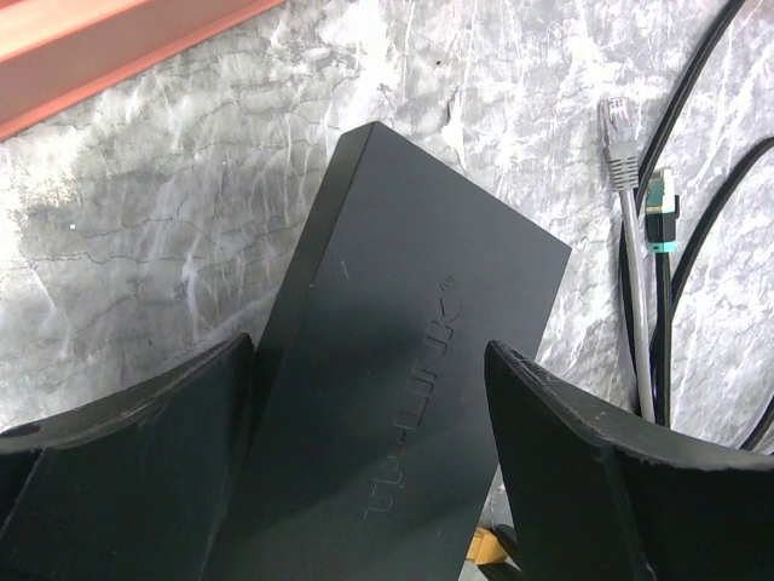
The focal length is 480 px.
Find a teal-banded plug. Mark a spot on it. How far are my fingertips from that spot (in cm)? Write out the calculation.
Where the fingertips would meet: at (366, 350), depth ~ 14.9 cm
Teal-banded plug: at (662, 205), depth ~ 24.2 cm
Forward = object depth - fingertip depth = 24.2 - 14.9 = 9.3 cm
Right of the fingertips ~ 14.8 cm
Down from the fingertips ~ -6.3 cm
Straight-line distance = sqrt(forward**2 + right**2 + down**2) = sqrt(9.3**2 + 14.8**2 + (-6.3)**2) = 18.6 cm
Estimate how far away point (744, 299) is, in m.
0.32
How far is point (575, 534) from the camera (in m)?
0.08
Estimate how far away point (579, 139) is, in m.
0.22
